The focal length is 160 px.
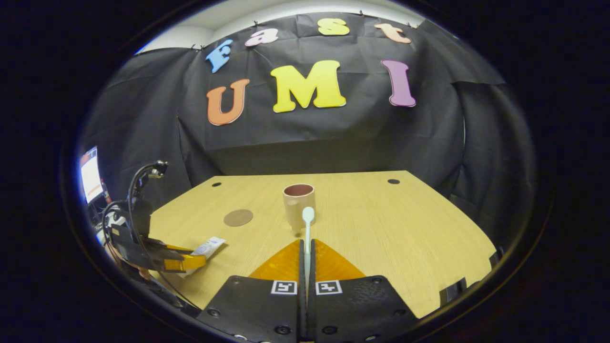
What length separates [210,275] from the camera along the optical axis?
18.5 cm

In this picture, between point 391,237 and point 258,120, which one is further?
point 258,120

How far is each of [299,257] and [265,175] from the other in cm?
71.6

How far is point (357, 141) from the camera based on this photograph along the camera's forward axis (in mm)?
647

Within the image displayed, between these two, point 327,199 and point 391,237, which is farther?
point 327,199

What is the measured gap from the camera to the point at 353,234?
1.007 feet

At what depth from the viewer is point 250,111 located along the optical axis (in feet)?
2.28

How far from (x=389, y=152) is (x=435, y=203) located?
1.212 feet

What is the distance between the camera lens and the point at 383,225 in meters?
0.32

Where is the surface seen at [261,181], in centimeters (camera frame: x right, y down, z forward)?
(-20.3, 2.9, 66.2)

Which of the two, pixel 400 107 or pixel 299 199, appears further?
pixel 400 107

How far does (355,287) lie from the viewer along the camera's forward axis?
0.199 ft

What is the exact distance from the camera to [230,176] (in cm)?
76.9

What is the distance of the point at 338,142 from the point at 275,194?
375 millimetres

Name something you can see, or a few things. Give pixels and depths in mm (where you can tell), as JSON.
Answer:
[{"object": "slim white toothbrush", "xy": [307, 229]}, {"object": "toothpaste tube", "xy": [209, 246], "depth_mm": 245}]

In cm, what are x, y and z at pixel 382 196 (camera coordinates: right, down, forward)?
(24.5, 7.6, 44.8)

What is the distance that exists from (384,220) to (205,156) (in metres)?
1.00

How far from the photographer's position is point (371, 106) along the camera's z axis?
0.57 m
